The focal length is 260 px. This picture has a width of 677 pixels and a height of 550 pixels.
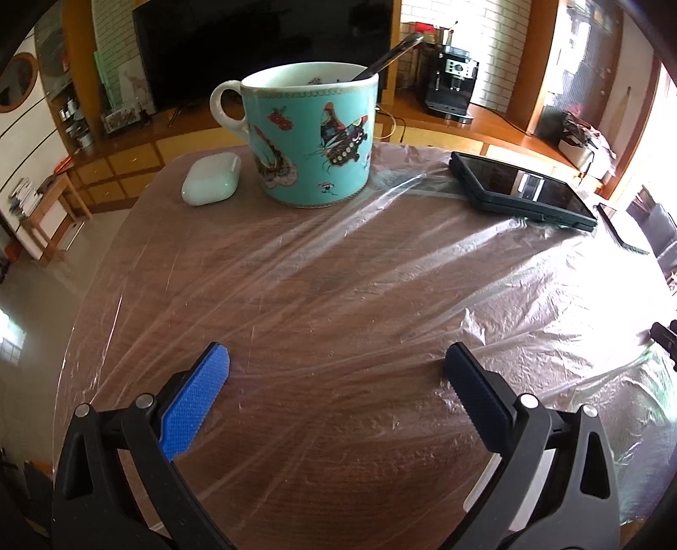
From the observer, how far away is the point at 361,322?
4.72 inches

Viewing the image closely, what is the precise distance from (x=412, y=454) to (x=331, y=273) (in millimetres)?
96

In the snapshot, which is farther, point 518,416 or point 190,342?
point 190,342

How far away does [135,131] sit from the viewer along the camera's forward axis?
1.061m

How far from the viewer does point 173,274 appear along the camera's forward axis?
0.134 m

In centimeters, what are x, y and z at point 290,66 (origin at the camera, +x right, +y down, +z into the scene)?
(-3.2, -14.8, 13.8)

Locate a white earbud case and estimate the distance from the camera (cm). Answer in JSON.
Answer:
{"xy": [212, 180], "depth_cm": 16.0}

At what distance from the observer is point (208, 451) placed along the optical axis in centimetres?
8.4

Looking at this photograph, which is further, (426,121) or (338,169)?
(426,121)

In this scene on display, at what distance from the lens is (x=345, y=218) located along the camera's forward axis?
15.6 centimetres

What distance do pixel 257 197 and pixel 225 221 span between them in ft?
0.092

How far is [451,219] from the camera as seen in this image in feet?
0.521

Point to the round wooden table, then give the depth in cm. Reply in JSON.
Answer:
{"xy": [339, 423], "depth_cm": 9.4}

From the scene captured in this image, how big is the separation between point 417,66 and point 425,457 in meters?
1.599

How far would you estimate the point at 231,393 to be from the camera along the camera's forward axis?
10.0 centimetres

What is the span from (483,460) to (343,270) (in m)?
0.119

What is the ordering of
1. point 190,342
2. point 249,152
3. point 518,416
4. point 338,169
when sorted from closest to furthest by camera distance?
point 518,416 → point 190,342 → point 338,169 → point 249,152

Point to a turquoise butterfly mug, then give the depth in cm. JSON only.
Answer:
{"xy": [311, 136], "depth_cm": 11.9}

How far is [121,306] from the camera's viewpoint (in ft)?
0.398

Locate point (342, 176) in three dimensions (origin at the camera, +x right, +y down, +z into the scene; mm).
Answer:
(4, -59, 147)
